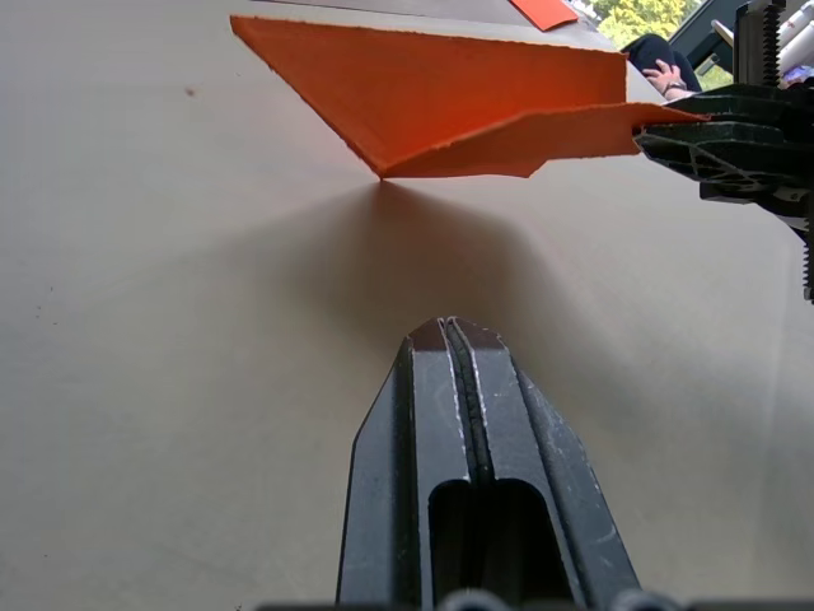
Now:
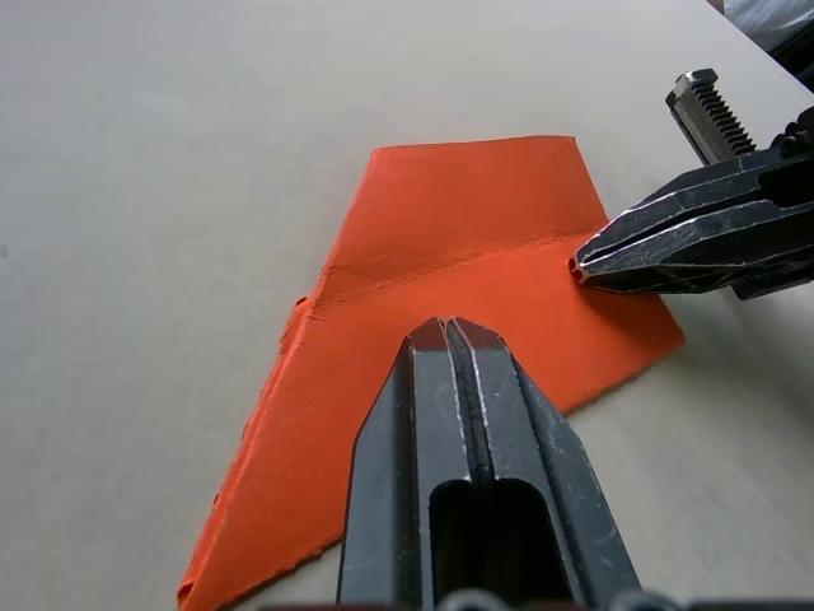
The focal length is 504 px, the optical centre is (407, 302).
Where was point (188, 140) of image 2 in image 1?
[309, 203]
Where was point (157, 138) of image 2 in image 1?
[292, 200]
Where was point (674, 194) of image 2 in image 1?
moved
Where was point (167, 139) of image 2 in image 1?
[297, 201]
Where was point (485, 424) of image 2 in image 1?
on the gripper
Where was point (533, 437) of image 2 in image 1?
on the gripper
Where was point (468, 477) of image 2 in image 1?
on the gripper
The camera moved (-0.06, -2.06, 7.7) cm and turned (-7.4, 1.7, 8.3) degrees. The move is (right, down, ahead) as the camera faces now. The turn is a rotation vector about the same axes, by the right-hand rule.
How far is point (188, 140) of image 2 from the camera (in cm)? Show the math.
Match in image 1: (309, 203)
Lens distortion: small
With the camera's turn undone = (309, 203) rotated by (7.4, -1.7, -8.3) degrees = (271, 150)
Shift in x = 271 − 188 = 83 px
Pixels from centre = 271 − 407 = -136 px
Depth = (focal length × move right − pixels from centre × move ahead) ÷ shift = (504 × (-0.06) − (-136) × 7.7) ÷ 83 = (-30.24 − (-1047.2)) ÷ 83 = 1016.96 ÷ 83 = 12.3 cm
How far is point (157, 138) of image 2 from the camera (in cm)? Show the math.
Match in image 1: (292, 200)
Lens distortion: small
With the camera's turn undone = (292, 200) rotated by (7.4, -1.7, -8.3) degrees = (253, 149)
Shift in x = 253 − 157 = 96 px
Pixels from centre = 253 − 407 = -154 px
Depth = (focal length × move right − pixels from centre × move ahead) ÷ shift = (504 × (-0.06) − (-154) × 7.7) ÷ 96 = (-30.24 − (-1185.8)) ÷ 96 = 1155.56 ÷ 96 = 12.0 cm
